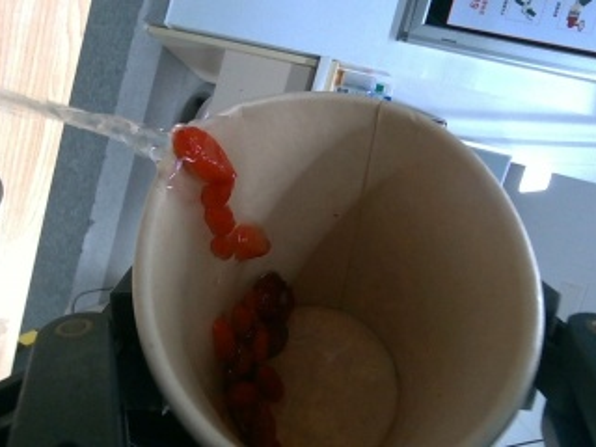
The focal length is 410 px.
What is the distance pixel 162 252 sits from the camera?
78 mm

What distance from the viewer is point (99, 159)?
56.71 inches

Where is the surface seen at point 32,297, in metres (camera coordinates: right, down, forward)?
(-0.886, 0.246, 1.303)

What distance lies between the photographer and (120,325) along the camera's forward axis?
0.074 meters

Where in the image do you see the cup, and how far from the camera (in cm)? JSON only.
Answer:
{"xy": [427, 231], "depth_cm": 10.3}

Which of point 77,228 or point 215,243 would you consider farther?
point 77,228

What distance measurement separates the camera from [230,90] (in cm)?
146.6

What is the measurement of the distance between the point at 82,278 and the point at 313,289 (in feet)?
5.361

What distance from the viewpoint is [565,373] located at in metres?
0.067

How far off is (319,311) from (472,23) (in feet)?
4.661

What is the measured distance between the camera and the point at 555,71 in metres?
1.297

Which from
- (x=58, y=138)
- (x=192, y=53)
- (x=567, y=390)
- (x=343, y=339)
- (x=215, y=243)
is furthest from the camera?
(x=192, y=53)

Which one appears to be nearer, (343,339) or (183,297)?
(183,297)

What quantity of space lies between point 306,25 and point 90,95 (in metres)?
0.764

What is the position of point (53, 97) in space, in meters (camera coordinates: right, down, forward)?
(-0.253, -0.130, 0.405)

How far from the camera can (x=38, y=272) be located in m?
1.297

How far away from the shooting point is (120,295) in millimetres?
76

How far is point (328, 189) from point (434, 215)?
0.034 metres
